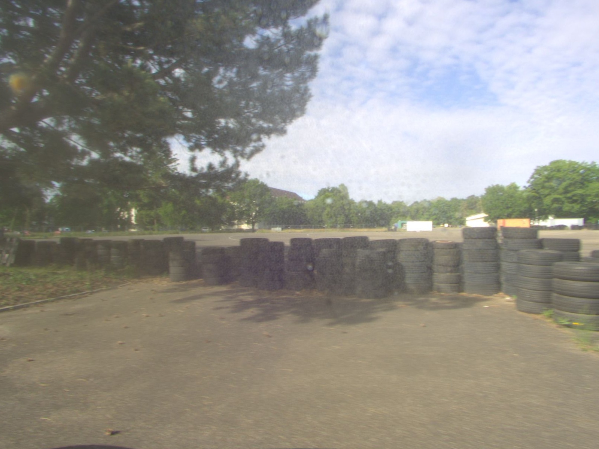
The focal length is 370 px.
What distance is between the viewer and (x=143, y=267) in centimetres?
1268

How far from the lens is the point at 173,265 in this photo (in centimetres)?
1008

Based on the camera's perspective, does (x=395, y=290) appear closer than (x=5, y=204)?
Yes

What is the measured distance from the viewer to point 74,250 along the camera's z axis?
14076 mm

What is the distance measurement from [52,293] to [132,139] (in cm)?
420

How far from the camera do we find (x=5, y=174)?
33.4 feet

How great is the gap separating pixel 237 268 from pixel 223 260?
43 centimetres

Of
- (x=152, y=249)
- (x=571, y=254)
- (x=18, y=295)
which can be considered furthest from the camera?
(x=152, y=249)

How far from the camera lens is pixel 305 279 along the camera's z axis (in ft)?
27.7

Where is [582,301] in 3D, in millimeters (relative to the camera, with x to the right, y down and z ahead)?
(3659, 954, 4750)

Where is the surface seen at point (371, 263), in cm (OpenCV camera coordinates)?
(141, 73, 714)

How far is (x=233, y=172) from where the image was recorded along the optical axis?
1377 centimetres

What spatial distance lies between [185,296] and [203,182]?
6.67 m

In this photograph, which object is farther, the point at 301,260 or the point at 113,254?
the point at 113,254

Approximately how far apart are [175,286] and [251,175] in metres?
4.81

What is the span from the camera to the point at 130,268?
1269 cm

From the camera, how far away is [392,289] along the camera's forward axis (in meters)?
7.67

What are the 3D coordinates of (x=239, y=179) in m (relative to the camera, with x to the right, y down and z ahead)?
(-2.05, -1.46, 12.58)

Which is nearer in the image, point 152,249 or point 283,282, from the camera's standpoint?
point 283,282

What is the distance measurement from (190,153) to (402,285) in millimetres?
8734

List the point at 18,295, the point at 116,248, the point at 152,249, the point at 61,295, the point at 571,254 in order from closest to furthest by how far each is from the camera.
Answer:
the point at 571,254
the point at 18,295
the point at 61,295
the point at 152,249
the point at 116,248

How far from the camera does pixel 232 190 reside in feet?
40.9

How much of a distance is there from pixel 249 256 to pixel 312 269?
1.63 meters
